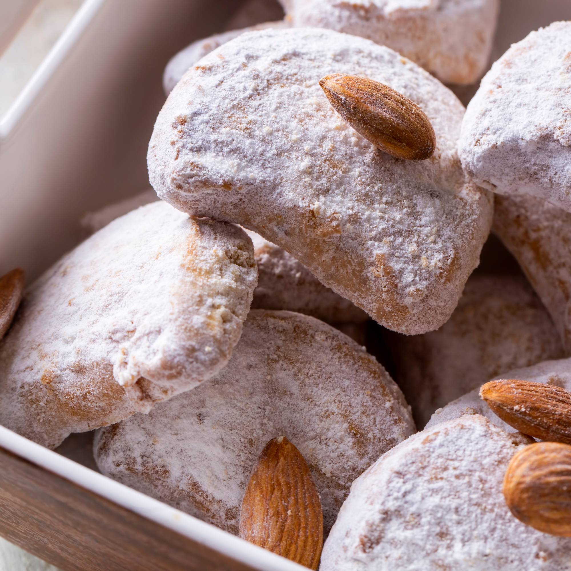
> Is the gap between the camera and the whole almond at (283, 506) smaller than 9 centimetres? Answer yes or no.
no
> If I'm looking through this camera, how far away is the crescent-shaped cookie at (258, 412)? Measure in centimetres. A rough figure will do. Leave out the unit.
18
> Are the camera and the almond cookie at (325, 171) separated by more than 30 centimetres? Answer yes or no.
no
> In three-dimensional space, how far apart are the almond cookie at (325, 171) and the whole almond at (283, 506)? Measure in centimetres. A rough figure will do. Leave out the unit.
6
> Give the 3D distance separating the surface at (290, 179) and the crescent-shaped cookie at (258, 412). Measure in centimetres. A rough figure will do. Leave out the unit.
4
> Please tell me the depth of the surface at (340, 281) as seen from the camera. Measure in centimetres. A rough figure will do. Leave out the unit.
18
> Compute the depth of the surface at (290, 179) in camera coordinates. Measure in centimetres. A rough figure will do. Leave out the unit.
17
